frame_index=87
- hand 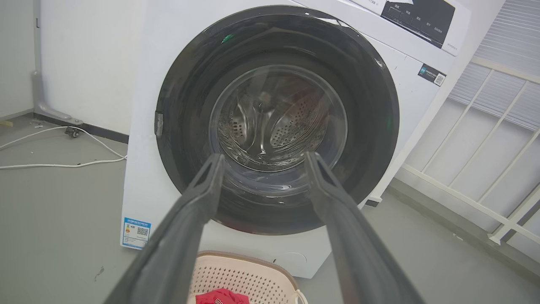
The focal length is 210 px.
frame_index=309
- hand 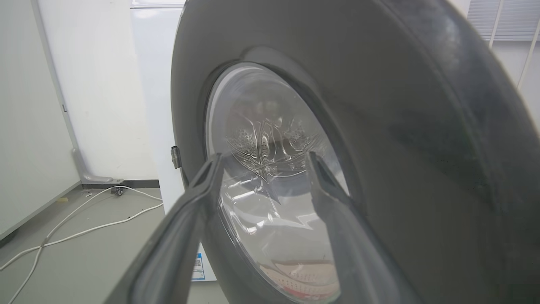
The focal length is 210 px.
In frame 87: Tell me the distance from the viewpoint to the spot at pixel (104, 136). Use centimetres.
104.2 centimetres
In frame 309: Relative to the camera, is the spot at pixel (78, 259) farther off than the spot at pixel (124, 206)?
no
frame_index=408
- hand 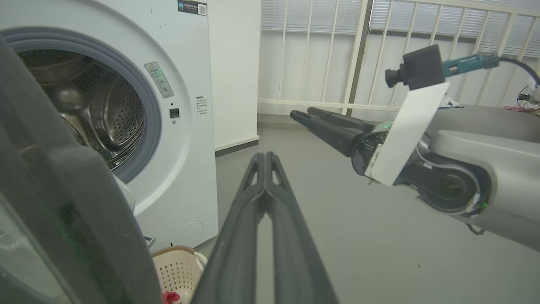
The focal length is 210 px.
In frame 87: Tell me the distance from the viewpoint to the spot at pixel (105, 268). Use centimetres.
54.2 centimetres
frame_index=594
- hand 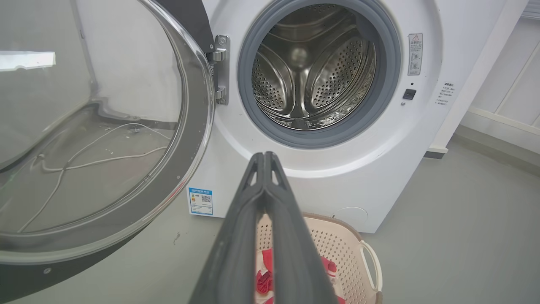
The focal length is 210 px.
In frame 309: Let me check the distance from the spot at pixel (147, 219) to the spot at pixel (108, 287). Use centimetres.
32.6 centimetres
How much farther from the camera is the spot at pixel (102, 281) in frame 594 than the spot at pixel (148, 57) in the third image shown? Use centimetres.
6.7 centimetres
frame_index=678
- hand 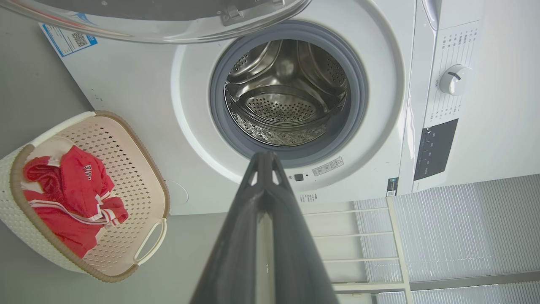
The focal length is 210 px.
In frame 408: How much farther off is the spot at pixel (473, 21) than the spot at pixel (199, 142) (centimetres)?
92.2 centimetres
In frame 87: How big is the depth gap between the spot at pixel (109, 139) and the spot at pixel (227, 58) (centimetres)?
66.9 centimetres
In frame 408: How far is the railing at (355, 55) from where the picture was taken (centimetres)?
183.0 centimetres
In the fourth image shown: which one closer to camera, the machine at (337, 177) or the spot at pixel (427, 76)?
the spot at pixel (427, 76)
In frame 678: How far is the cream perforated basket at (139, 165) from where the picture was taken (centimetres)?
50.8 centimetres
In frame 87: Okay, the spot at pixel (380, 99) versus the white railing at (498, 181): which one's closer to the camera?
the spot at pixel (380, 99)
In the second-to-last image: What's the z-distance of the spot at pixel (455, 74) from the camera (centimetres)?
40.5 centimetres
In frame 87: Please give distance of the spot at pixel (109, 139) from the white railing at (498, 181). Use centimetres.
262.4 centimetres
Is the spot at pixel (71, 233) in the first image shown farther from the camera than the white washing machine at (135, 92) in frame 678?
yes
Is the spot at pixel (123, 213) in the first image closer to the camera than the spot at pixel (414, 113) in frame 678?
no
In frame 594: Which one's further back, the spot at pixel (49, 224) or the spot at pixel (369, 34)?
the spot at pixel (369, 34)
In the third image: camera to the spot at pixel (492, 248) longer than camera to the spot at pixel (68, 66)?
yes
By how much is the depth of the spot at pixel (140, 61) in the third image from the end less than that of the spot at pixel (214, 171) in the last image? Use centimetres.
14.0 centimetres
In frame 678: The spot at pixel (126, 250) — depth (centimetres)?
44.5 centimetres
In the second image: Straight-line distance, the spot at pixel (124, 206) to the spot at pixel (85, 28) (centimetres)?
81.8 centimetres
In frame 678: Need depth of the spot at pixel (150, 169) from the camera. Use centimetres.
51.4 centimetres
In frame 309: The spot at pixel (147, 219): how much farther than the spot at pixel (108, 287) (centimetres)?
30.1 centimetres
